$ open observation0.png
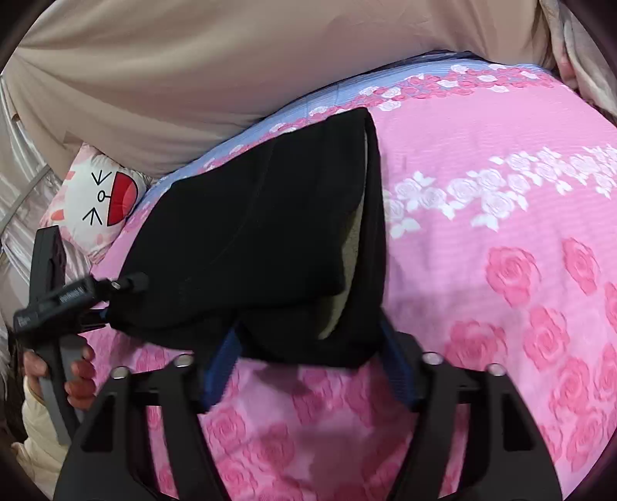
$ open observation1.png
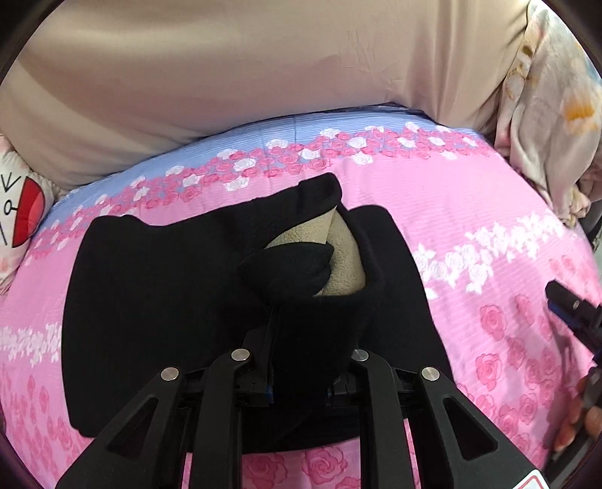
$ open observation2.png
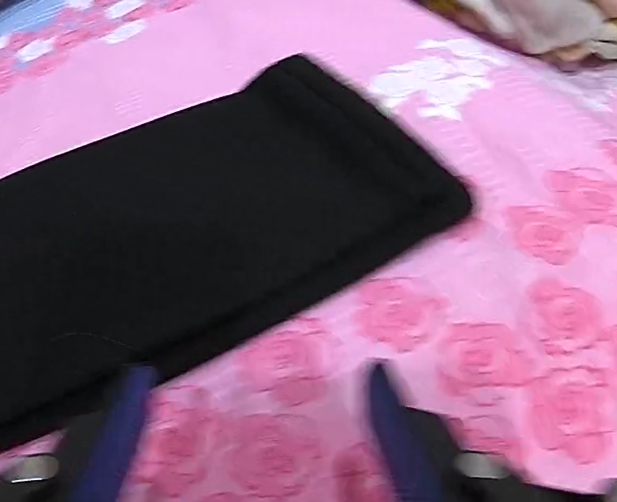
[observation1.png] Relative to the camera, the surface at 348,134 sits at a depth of 38.1 cm.
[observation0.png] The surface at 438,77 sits 27.2 cm from the camera.
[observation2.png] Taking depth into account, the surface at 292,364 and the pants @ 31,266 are 11.7 cm apart.
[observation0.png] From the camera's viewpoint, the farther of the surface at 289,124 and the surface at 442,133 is the surface at 289,124.
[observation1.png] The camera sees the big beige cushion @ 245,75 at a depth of 28.0 cm.
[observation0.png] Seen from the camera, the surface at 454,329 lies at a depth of 9.3 cm.
